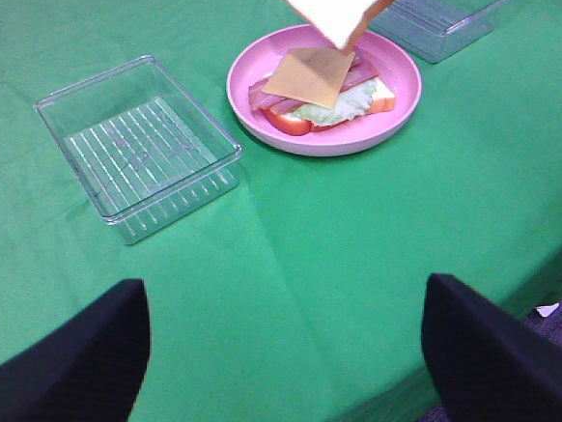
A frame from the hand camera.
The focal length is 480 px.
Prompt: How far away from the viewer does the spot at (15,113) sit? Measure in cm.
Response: 54.8 centimetres

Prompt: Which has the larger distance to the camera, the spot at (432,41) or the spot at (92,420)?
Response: The spot at (432,41)

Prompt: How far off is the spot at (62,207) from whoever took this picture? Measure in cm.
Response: 46.1 centimetres

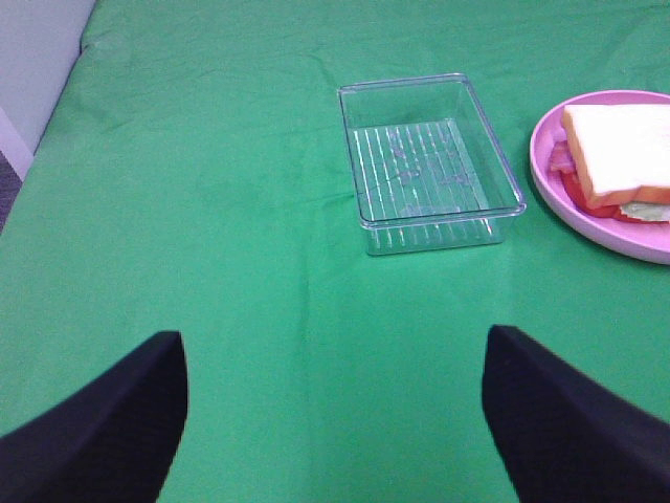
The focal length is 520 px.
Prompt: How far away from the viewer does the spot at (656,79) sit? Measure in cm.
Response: 59.1 centimetres

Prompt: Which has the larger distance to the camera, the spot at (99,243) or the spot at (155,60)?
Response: The spot at (155,60)

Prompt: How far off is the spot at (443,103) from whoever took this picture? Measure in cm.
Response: 54.8 centimetres

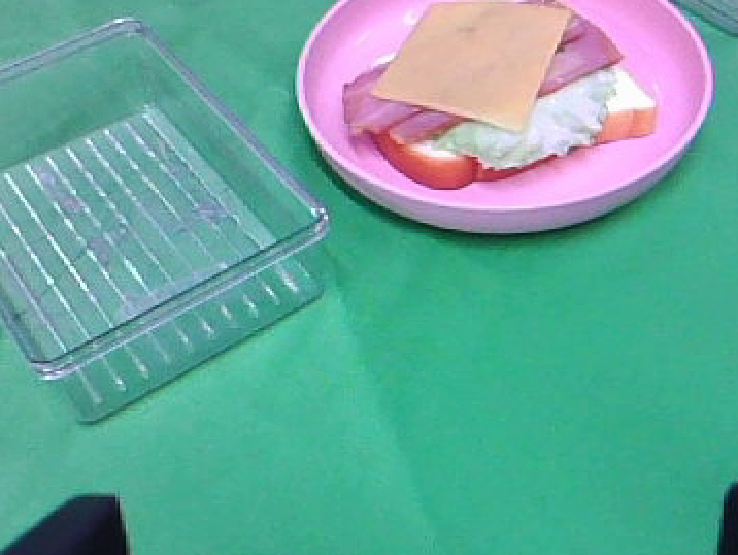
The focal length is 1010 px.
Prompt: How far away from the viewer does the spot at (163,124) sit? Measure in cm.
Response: 55.6 centimetres

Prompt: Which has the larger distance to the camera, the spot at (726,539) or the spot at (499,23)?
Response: The spot at (499,23)

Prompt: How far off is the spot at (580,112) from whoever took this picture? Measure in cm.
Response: 50.2 centimetres

